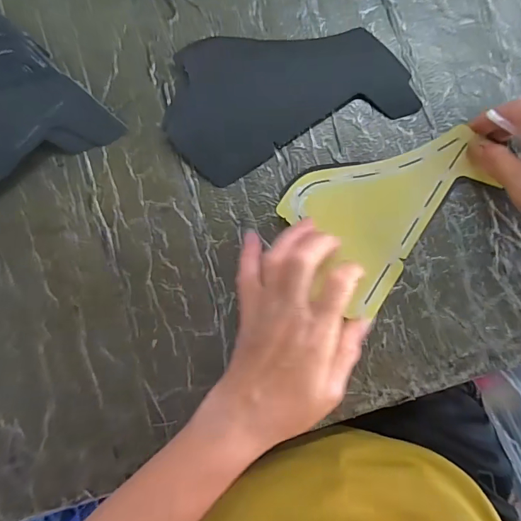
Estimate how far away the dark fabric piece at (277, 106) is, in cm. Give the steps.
Edge pixels: (166, 139), (392, 52)
Actual size: about 19.9 cm
Size in pixels = sqrt((392 - 166)^2 + (139 - 52)^2) = 242 px
Focal length: about 410 px
Depth = focal length * actual size / size in pixels = 410 * 19.9 / 242 = 33.7 cm
